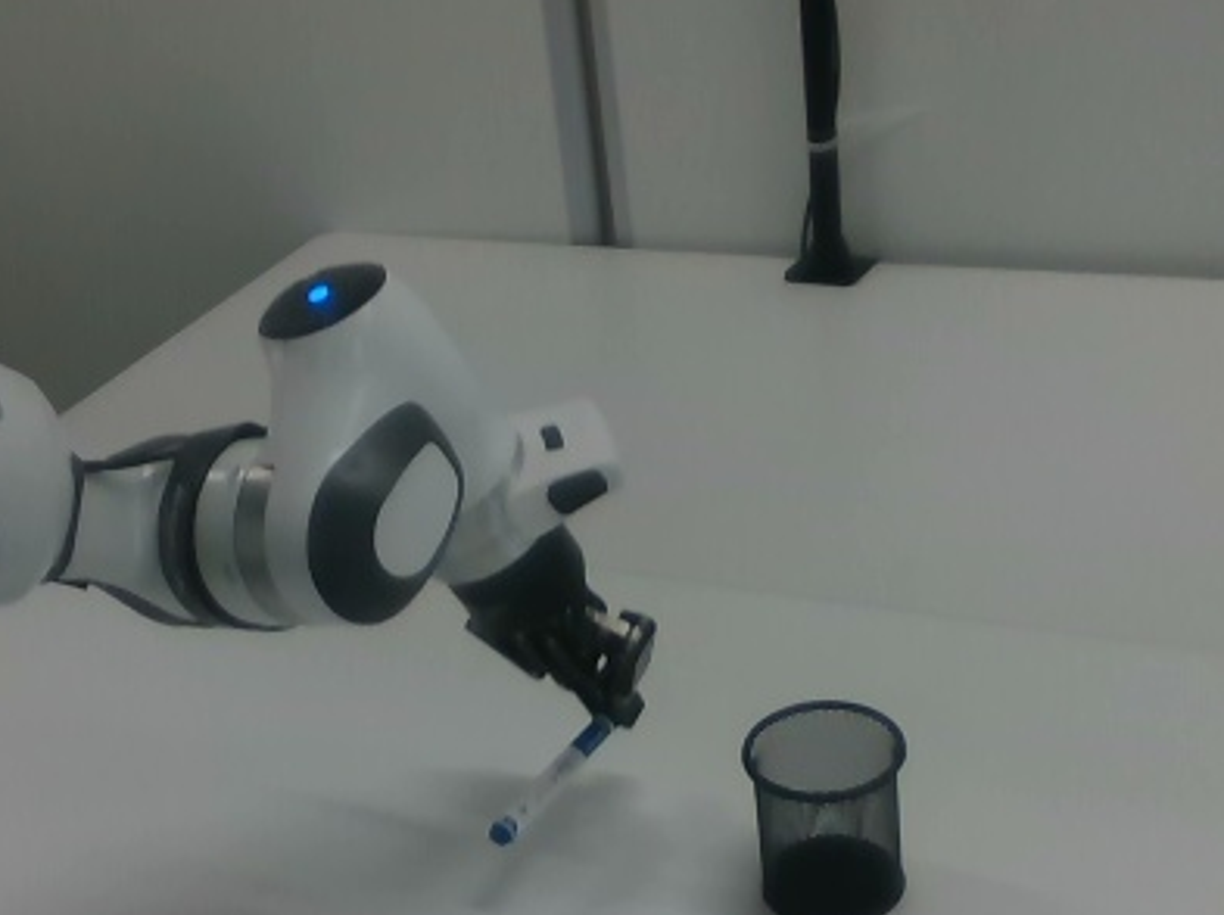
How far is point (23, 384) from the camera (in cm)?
73.6
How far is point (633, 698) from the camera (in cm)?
114.3
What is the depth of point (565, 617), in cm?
106.7
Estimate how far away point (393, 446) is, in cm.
90.4
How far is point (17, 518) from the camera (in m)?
0.72
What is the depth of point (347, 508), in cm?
88.4
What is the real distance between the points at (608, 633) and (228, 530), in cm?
25.4
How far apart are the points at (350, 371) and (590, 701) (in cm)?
32.2
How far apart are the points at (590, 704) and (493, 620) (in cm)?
12.5
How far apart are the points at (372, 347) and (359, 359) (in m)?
0.009
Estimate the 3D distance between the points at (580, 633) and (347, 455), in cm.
22.7
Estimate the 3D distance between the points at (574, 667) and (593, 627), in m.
0.04
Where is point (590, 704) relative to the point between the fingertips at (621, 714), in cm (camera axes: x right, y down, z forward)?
-1.9, -0.6, -1.4
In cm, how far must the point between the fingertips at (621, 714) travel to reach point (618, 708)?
2.5
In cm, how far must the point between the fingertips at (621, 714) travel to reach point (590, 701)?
2.6
